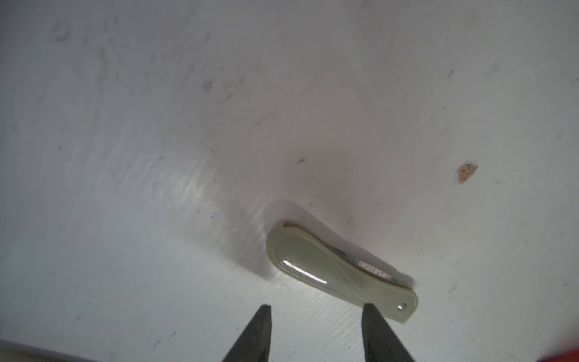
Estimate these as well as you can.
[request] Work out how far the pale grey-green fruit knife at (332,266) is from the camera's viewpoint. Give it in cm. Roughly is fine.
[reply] around 10 centimetres
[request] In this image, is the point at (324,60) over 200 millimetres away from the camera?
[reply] nope
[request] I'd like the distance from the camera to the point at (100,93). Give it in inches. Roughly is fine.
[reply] around 3 inches
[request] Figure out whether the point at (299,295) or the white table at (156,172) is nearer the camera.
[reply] the white table at (156,172)
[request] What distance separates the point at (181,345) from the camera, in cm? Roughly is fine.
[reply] around 11 centimetres
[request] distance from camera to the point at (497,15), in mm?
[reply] around 81 millimetres
